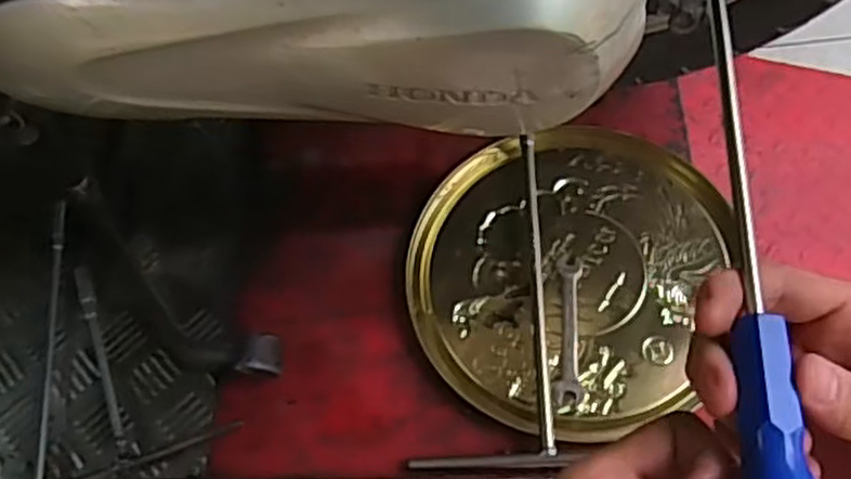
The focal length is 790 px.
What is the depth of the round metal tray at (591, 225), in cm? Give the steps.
Edges: (406, 259), (737, 259)
Physical size ~ 26.4 cm
Size in pixels = 737 - 406 = 331 px
Depth = focal length * physical size / size in pixels = 790 * 26.4 / 331 = 63.0 cm
